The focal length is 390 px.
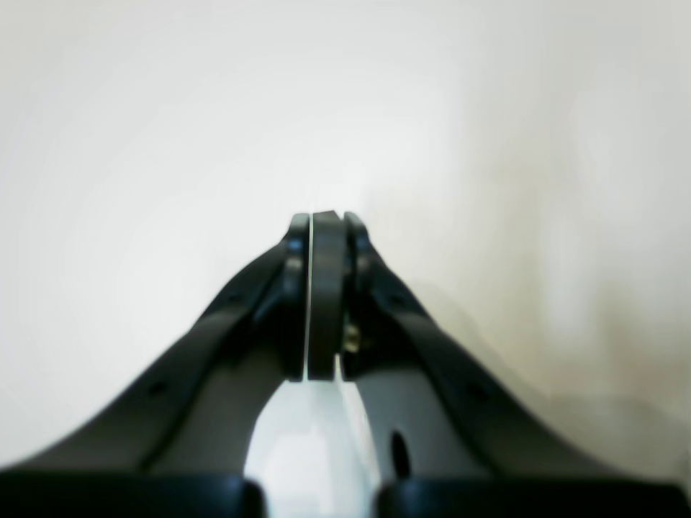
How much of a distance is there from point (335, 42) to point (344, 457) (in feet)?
0.650

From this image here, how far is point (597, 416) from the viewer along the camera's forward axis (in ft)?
0.506

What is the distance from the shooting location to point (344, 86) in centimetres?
19.7

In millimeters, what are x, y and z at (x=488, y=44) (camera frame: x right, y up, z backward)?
(71, 107, -200)

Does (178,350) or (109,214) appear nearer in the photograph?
(178,350)

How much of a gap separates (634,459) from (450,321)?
83mm

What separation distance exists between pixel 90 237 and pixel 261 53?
0.418 ft

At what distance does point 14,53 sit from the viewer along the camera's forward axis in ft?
0.696

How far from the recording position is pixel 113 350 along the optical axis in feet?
0.548

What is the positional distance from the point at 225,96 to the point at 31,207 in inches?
4.40

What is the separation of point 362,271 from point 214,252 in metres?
0.103

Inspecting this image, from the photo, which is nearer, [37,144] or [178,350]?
[178,350]

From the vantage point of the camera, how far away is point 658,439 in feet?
0.497

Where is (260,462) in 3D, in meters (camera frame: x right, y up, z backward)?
(-0.034, -0.081, -0.152)

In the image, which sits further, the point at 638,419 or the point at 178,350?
the point at 638,419

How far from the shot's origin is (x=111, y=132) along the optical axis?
0.643ft

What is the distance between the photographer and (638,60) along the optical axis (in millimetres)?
194

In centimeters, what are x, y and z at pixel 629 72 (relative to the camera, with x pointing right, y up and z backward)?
(13.6, 8.9, -19.3)

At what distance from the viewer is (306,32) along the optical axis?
207 millimetres

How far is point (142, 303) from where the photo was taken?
17.2 cm

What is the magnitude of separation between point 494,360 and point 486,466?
0.389 feet
